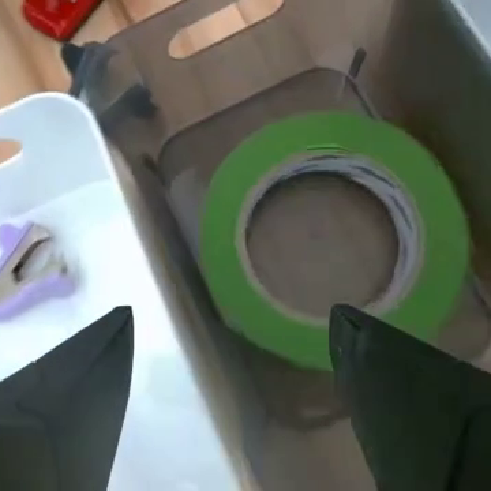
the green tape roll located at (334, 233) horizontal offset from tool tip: right 2.5 in
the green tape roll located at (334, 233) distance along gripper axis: 5.0 in
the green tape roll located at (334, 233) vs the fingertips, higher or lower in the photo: higher
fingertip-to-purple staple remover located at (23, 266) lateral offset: left 4.0 in
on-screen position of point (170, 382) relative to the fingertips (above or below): below
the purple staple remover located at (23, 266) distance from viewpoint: 9.3 in
